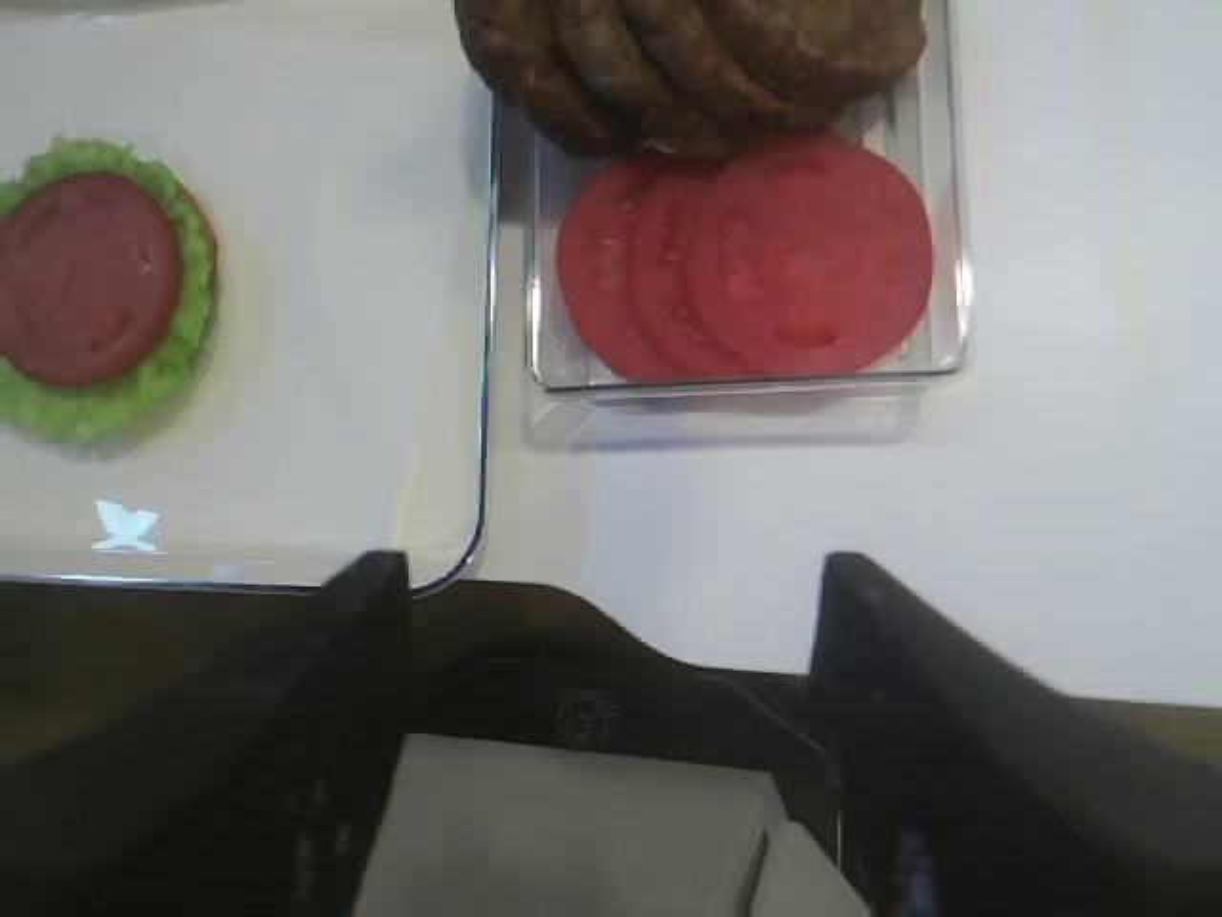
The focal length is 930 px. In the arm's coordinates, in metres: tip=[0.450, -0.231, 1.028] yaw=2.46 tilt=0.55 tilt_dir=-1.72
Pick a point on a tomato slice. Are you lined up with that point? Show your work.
Tomato slice: at (808, 253)
Where the gripper would land: (788, 557)
Offset right in the image: about 0.009 m
Offset up in the image: about 0.098 m
Image right, in the arm's axes = (cos(yaw), sin(yaw)) = (cos(2.46), sin(2.46)) = (-0.777, 0.630)
Image up, in the arm's axes = (-sin(yaw), cos(yaw)) = (-0.630, -0.777)
Move = offset right * image right + offset up * image up = 0.009 * (-0.777, 0.630) + 0.098 * (-0.630, -0.777) = (-0.069, -0.070) m
Target = tip + move = (0.450, -0.231) + (-0.069, -0.070) = (0.381, -0.301) m
Distance to move = sqrt((-0.069)^2 + (-0.070)^2) = 0.098 m
Lined up (within 0.02 m)? 0.098 >= 0.02, so no
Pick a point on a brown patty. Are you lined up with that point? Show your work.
Brown patty: at (510, 46)
Where the gripper would land: (788, 557)
Offset right in the image: about -0.073 m
Offset up in the image: about 0.152 m
Image right, in the arm's axes = (cos(yaw), sin(yaw)) = (cos(2.46), sin(2.46)) = (-0.777, 0.630)
Image up, in the arm's axes = (-sin(yaw), cos(yaw)) = (-0.630, -0.777)
Move = offset right * image right + offset up * image up = -0.073 * (-0.777, 0.630) + 0.152 * (-0.630, -0.777) = (-0.039, -0.164) m
Target = tip + move = (0.450, -0.231) + (-0.039, -0.164) = (0.411, -0.395) m
Distance to move = sqrt((-0.039)^2 + (-0.164)^2) = 0.169 m
Lined up (within 0.02 m)? 0.169 >= 0.02, so no
